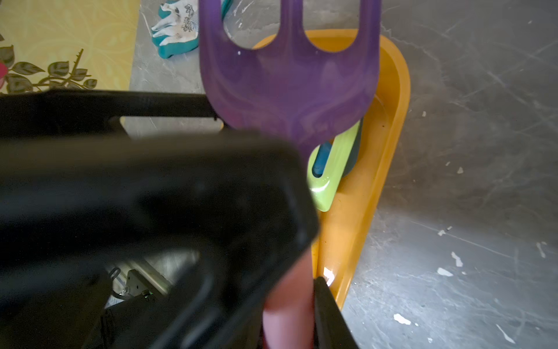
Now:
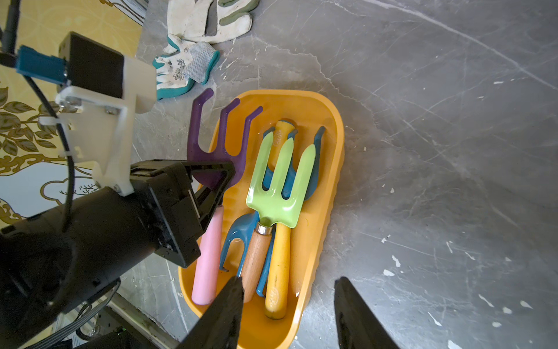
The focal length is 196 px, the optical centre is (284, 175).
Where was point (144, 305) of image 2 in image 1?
[167, 272]
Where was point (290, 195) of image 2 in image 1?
[323, 173]
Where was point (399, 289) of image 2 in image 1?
[458, 293]
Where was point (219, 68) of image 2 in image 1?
[234, 13]
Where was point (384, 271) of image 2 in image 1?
[439, 270]
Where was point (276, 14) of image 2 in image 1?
out of view
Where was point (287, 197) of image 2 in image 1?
[319, 175]
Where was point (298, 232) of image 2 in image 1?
[330, 215]
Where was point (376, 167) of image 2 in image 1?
[440, 139]
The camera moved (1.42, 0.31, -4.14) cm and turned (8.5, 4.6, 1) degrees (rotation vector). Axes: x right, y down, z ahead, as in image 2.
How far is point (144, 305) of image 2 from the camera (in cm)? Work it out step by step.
In image 1: (167, 272)
Lens distortion: small, but non-square pixels can throw off triangulation
Depth ≈ 37.4 cm
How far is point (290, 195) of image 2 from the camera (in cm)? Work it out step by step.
In image 1: (323, 173)
Lens distortion: small
With the camera's turn undone = (323, 173) rotated by (-8.5, -4.6, -1) degrees = (307, 202)
Parallax in x = 307 - 290 = 17 px
Pixels from centre = 307 - 284 = 23 px
Depth = (focal length * move right - pixels from centre * move ahead) / parallax = (196 * 1.42 - 23 * (-4.14)) / 17 = (278.32 - (-95.22)) / 17 = 373.54 / 17 = 22.0 cm
